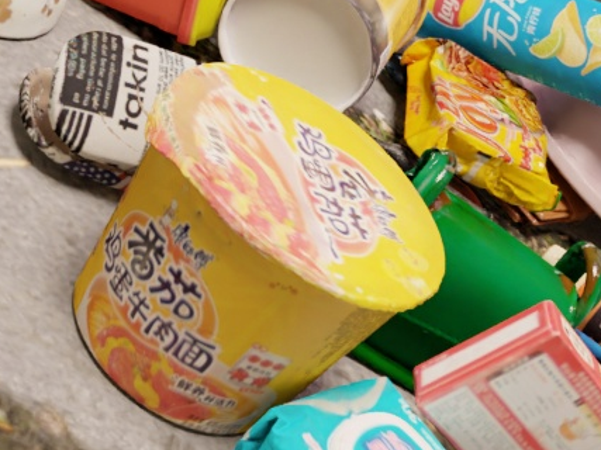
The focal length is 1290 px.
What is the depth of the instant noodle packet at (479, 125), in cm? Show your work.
Opposite edges: (408, 46), (554, 207)
Physical size ~ 14.6 cm
Size in pixels = sqrt((554 - 408)**2 + (207 - 46)**2) = 217 px
Depth = focal length * physical size / size in pixels = 1290 * 14.6 / 217 = 86.8 cm
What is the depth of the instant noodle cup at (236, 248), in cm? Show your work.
Opposite edges: (89, 355), (379, 145)
Physical size ~ 15.5 cm
Size in pixels = sqrt((379 - 89)**2 + (355 - 145)**2) = 358 px
Depth = focal length * physical size / size in pixels = 1290 * 15.5 / 358 = 55.9 cm
